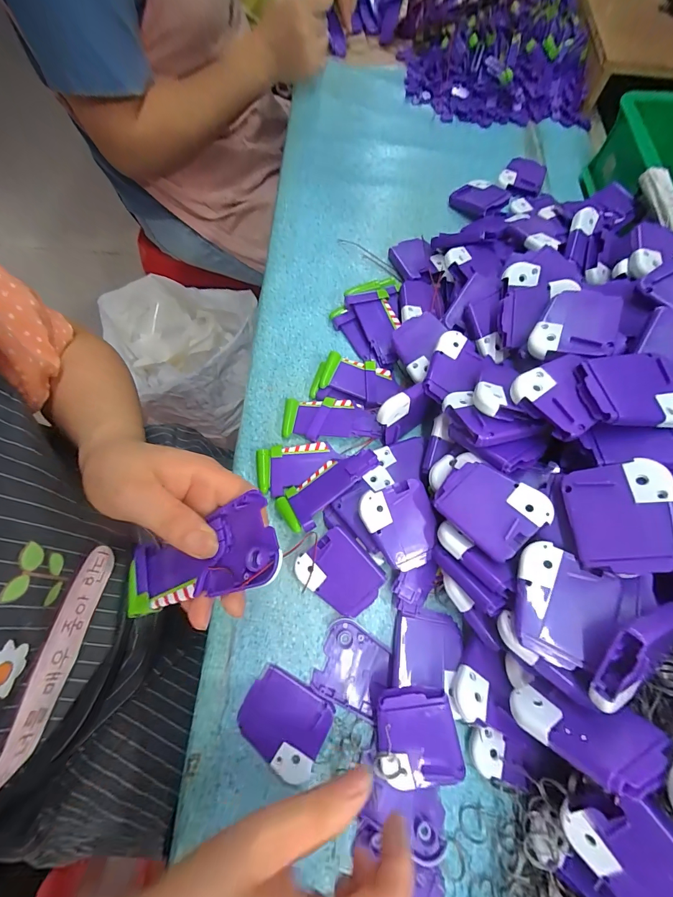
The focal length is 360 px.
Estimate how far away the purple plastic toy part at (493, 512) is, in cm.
23.8
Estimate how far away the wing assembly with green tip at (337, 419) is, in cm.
32.5
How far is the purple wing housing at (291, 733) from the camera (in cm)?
25.1
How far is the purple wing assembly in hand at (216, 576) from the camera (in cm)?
21.8
